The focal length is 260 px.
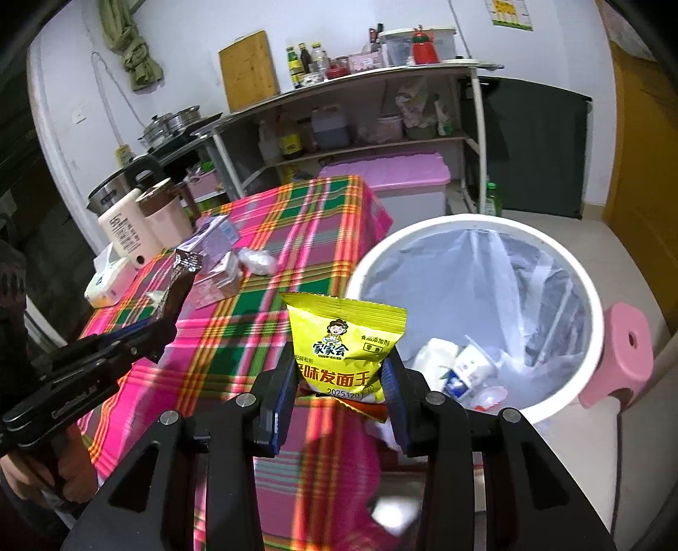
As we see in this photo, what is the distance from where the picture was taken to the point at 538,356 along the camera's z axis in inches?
9.25

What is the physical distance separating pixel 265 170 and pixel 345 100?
542 mm

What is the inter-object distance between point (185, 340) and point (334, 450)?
20.9 cm

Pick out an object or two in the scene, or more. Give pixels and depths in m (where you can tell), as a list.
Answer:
- yellow plastic packet (345,343): 0.099 m
- white lined bin (593,322)

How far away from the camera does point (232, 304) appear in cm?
28.0

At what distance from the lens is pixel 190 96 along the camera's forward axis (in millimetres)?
1068

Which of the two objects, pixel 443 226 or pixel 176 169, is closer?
pixel 443 226

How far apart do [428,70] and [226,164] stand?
866 mm

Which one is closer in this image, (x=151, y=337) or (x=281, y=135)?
(x=151, y=337)

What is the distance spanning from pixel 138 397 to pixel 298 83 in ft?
4.37

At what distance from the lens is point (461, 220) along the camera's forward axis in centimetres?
27.6

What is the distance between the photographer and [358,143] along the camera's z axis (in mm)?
1067

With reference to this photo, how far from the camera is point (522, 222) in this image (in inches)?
39.37

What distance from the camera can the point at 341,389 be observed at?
0.10 meters

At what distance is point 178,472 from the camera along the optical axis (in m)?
0.05

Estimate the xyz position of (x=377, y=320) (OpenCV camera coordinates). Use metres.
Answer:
(0.015, 0.014, 0.100)

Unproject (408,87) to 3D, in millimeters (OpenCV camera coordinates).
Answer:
(272, -768, 769)

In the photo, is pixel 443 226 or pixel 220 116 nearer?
pixel 443 226
